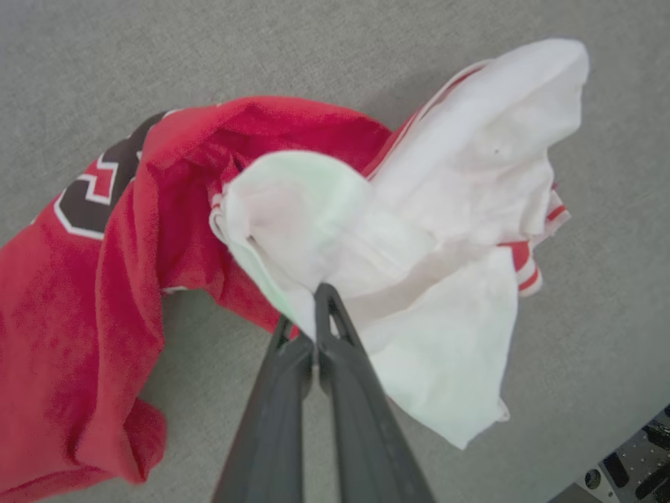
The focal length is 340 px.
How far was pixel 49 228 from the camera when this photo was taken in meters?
0.15

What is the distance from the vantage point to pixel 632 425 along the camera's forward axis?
229mm

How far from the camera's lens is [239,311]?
0.577 feet

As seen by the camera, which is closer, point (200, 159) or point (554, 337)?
point (200, 159)

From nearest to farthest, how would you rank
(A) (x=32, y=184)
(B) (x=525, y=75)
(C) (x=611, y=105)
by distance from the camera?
1. (B) (x=525, y=75)
2. (A) (x=32, y=184)
3. (C) (x=611, y=105)

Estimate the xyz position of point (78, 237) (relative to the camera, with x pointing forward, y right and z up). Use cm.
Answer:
(14.7, -11.7, 0.6)

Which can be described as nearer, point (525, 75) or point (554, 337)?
point (525, 75)

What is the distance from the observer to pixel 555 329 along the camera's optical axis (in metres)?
0.21

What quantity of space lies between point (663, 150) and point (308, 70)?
231 mm

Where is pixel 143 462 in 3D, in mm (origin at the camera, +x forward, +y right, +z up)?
(165, -96, -106)

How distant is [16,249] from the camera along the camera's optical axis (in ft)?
0.47

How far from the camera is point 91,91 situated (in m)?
0.18

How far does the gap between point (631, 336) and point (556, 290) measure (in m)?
0.07

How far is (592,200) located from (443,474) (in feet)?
0.61

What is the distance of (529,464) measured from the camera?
0.22 metres

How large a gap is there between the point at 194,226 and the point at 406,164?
0.09 meters

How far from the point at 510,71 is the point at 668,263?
0.19 m

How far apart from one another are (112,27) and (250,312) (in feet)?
0.59

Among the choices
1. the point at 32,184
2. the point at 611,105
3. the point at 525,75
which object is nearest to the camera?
the point at 525,75

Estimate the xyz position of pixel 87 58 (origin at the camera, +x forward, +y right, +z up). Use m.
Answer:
(0.177, -0.140, 0.110)

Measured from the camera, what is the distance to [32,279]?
14.2 centimetres

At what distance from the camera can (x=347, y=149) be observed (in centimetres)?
16.7
